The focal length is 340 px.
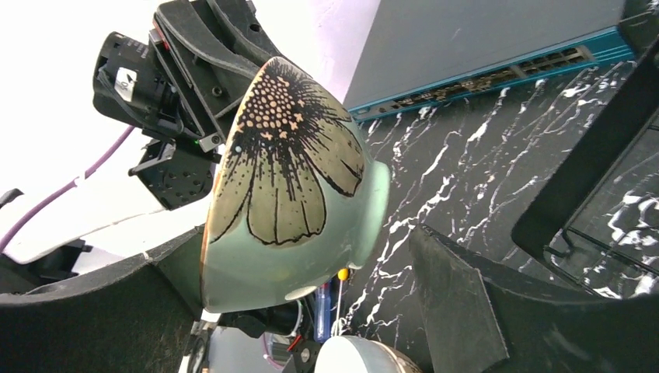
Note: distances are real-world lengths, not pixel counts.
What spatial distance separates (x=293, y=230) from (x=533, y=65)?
351mm

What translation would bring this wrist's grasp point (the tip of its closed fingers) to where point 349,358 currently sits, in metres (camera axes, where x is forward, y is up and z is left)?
(0.141, -0.128, -0.025)

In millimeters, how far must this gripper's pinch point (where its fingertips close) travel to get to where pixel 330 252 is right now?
26

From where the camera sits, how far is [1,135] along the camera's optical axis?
59.7 centimetres

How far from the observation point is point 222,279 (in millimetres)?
111

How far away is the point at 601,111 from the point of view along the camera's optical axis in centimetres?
22.3

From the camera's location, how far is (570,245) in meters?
0.272

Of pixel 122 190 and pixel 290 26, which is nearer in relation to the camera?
pixel 122 190

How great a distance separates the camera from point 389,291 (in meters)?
0.428

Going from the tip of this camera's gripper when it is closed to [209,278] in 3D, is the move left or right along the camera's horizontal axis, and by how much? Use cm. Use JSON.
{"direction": "left", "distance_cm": 3.2}

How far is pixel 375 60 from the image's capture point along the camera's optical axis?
1.998 ft

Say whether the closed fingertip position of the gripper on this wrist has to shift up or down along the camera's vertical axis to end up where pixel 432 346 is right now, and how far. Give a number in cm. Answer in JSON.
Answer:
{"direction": "down", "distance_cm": 3.8}

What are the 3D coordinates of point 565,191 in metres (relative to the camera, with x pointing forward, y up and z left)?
(0.245, -0.001, -0.173)

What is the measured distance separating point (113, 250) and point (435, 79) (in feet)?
2.442

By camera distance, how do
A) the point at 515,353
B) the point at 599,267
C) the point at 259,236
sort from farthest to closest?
the point at 599,267 > the point at 259,236 > the point at 515,353

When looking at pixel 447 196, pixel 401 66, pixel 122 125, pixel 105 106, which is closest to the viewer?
pixel 105 106

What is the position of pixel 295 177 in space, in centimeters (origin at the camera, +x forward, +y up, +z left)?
(11.1, 0.4, 1.1)

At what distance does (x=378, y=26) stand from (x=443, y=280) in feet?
2.132

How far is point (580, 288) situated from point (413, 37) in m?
0.420

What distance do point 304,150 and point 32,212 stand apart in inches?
14.82

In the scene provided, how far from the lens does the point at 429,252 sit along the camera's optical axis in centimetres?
12.1

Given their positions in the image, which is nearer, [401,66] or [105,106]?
[105,106]

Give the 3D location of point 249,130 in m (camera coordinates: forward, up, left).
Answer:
(0.107, 0.019, 0.026)

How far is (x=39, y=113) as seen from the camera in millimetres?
601

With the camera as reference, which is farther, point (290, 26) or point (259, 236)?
point (290, 26)

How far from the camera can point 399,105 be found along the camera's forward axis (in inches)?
21.01

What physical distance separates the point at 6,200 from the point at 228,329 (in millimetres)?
584
